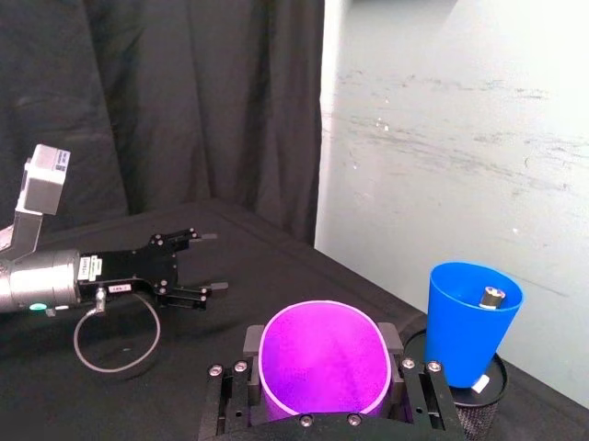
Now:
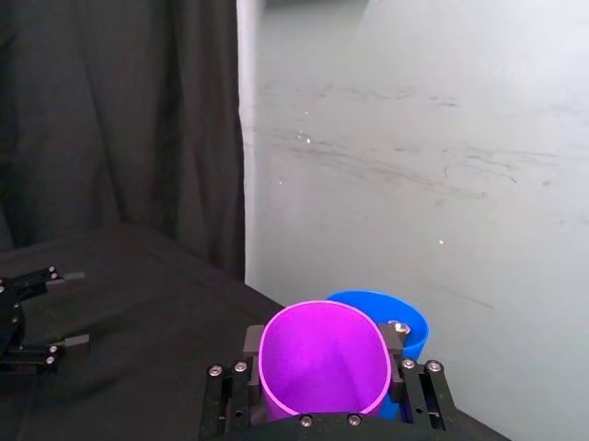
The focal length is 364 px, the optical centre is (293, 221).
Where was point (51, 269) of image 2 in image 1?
[191, 230]
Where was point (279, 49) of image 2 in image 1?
[363, 39]
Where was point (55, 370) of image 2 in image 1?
[204, 307]
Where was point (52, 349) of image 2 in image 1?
[203, 291]
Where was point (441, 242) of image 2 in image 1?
[515, 230]
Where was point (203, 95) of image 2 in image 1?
[289, 83]
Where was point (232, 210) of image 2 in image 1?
[307, 191]
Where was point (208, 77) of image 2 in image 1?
[294, 67]
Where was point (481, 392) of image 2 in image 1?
[546, 377]
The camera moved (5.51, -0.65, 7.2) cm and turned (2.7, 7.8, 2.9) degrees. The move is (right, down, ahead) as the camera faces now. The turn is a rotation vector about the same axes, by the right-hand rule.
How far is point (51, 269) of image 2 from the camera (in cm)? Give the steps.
In image 1: (191, 230)
Lens distortion: small
With the camera's turn undone = (191, 230) rotated by (-2.7, -7.8, -2.9) degrees = (136, 255)
Disparity in x = 136 − 51 = 85 px
Pixels from centre = 136 − 293 = -157 px
Depth = (focal length × move right − pixels from centre × move ahead) / disparity = (364 × 5.51 − (-157) × 7.2) / 85 = (2005.64 − (-1130.4)) / 85 = 3136.04 / 85 = 36.9 cm
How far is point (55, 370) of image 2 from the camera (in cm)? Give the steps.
In image 1: (204, 307)
Lens distortion: small
With the camera's turn undone = (204, 307) rotated by (-2.7, -7.8, -2.9) degrees = (153, 336)
Disparity in x = 153 − 55 = 98 px
Pixels from centre = 153 − 293 = -140 px
Depth = (focal length × move right − pixels from centre × move ahead) / disparity = (364 × 5.51 − (-140) × 7.2) / 98 = (2005.64 − (-1008)) / 98 = 3013.64 / 98 = 30.8 cm
